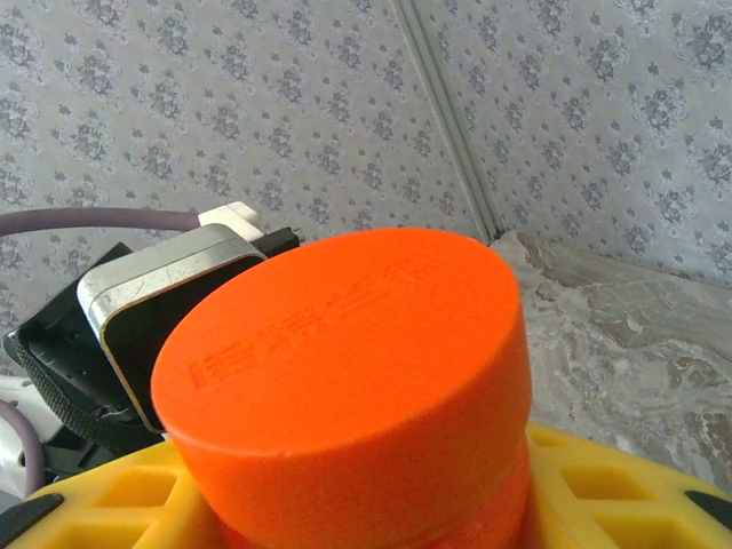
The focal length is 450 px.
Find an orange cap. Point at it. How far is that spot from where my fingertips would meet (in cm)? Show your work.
Where the fingertips would meet: pixel (372, 444), depth ≈ 9.3 cm
Orange cap: pixel (341, 395), depth ≈ 4.9 cm
Ahead = object depth - fingertip depth = 4.9 - 9.3 = -4.4 cm
Right of the fingertips ≈ -0.4 cm
Down from the fingertips ≈ -2.2 cm
Distance = √(ahead² + right² + down²) = √((-4.4)² + (-0.4)² + (-2.2)²) = 4.9 cm
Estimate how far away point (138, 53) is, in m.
0.602
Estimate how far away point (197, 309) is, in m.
0.071
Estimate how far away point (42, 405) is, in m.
0.240
